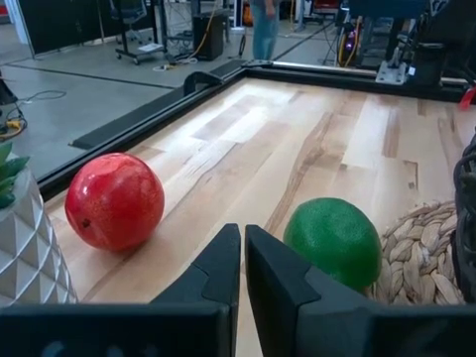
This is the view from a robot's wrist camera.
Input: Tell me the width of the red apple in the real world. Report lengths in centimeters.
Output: ~7.9 centimetres
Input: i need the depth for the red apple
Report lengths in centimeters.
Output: ~24.8 centimetres
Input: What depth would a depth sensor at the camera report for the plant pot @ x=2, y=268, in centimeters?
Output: ~15.3 centimetres
